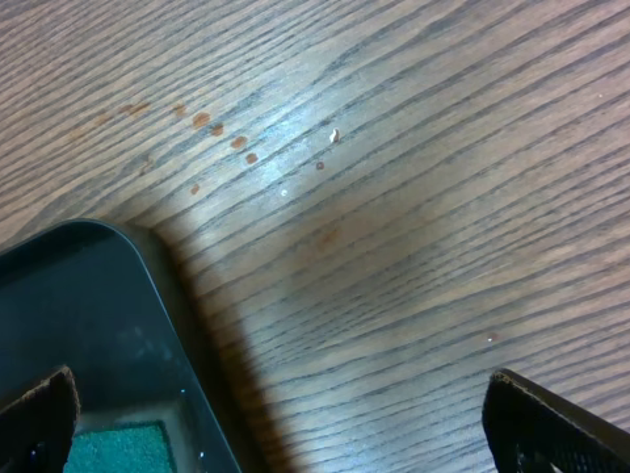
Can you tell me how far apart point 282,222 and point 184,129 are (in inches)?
2.44

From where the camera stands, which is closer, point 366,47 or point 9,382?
point 366,47

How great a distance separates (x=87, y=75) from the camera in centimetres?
18.7

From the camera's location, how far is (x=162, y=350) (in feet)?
0.660

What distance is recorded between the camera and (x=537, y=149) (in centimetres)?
18.9

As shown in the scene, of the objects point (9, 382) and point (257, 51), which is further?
point (9, 382)

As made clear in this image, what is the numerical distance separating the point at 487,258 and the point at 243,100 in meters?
0.129

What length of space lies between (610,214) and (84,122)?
238mm

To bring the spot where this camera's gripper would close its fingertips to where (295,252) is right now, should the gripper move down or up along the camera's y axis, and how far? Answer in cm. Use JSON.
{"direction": "up", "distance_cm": 2.7}

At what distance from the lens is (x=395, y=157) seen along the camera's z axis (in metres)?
0.190

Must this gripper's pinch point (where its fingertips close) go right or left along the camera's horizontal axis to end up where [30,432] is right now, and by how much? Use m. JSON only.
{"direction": "left", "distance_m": 0.044}

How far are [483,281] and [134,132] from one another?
6.80 inches

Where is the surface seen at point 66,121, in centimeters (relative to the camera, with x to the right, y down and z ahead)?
(-11.7, -5.4, 19.0)

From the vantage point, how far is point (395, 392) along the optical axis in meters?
0.205

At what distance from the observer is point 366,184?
0.629 ft

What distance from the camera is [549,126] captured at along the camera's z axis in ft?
0.615

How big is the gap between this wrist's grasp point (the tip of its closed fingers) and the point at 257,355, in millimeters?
113

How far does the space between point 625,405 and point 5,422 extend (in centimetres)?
23.9

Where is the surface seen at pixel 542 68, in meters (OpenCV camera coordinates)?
(0.094, -0.070, 0.185)

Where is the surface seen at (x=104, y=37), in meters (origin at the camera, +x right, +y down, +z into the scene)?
(-0.096, -0.091, 0.185)

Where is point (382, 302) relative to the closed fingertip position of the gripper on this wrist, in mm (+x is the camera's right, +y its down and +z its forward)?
(39, -4, 104)

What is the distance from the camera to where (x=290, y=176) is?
0.192m

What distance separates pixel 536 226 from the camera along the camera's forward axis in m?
0.193

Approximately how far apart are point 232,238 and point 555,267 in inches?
5.67
